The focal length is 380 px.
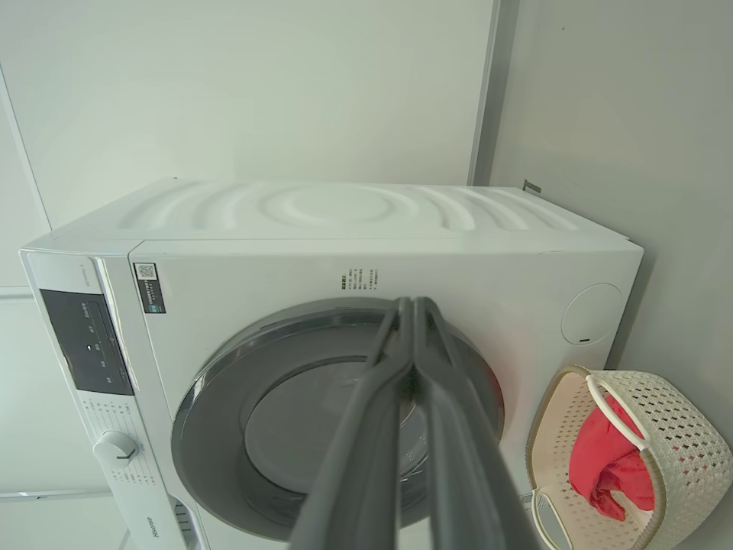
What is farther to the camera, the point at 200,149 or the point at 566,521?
the point at 200,149

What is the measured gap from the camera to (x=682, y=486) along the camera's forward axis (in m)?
0.333

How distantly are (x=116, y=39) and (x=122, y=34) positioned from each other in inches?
0.63

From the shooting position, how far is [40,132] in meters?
0.853

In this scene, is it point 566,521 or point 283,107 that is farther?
point 283,107

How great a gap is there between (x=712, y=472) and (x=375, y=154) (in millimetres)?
845

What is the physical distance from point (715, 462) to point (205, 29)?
3.582 feet

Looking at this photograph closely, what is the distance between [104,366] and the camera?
0.431 metres

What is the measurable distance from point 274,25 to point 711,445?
1.007 m

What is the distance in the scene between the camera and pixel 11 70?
2.627 ft

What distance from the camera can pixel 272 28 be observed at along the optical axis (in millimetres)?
806

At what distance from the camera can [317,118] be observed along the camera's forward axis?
0.891m

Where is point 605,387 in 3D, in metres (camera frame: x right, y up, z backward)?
(0.278, -0.132, -0.415)

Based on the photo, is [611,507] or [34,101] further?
[34,101]

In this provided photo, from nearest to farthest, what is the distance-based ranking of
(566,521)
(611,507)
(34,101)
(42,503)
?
(611,507)
(566,521)
(34,101)
(42,503)

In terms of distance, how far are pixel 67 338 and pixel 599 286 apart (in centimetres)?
62.4

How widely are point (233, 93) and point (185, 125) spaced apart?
0.428ft

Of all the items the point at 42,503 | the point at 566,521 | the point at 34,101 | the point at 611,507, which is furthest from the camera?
the point at 42,503

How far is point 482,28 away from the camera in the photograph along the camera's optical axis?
0.831 m

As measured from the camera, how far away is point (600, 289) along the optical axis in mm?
470

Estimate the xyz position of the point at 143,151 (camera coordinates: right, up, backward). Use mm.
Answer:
(-510, 282, -894)

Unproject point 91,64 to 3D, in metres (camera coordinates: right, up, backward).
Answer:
(-0.574, 0.439, -0.806)

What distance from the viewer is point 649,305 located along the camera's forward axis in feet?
1.565
